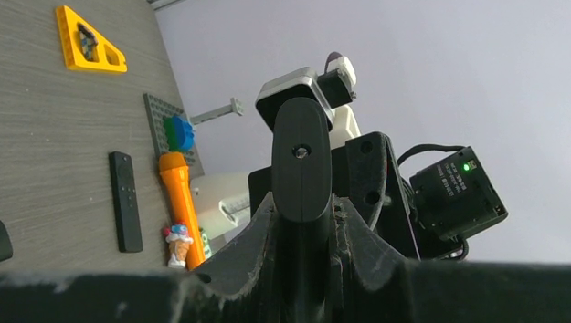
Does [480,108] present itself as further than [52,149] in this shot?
Yes

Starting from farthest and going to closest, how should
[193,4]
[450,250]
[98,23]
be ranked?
[193,4] > [98,23] > [450,250]

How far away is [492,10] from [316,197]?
35.66 inches

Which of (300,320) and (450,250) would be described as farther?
(450,250)

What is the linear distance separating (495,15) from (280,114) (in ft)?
2.93

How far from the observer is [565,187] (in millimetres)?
789

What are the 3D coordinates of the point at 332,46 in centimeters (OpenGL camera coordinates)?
(10.7, 26.2, -88.1)

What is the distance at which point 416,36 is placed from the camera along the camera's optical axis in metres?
0.84

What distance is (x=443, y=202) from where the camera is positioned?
0.886ft

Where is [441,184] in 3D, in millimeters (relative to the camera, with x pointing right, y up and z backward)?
(112, -17, -274)

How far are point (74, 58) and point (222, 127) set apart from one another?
1.307 ft

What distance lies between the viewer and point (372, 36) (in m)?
0.86

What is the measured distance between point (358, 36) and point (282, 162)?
840 mm

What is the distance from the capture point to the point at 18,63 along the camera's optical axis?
0.50 m

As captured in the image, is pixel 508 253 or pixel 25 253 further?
pixel 508 253

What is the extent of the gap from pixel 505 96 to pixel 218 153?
65.4 cm

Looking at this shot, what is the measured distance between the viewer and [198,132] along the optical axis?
948mm

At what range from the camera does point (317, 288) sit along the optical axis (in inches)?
4.10

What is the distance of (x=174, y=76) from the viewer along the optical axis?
2.990ft

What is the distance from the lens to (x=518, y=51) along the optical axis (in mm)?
799

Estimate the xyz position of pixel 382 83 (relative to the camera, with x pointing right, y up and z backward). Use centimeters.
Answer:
(21.7, 17.4, -86.1)

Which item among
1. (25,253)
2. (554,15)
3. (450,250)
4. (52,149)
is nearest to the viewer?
(450,250)

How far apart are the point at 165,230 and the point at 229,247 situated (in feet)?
2.04
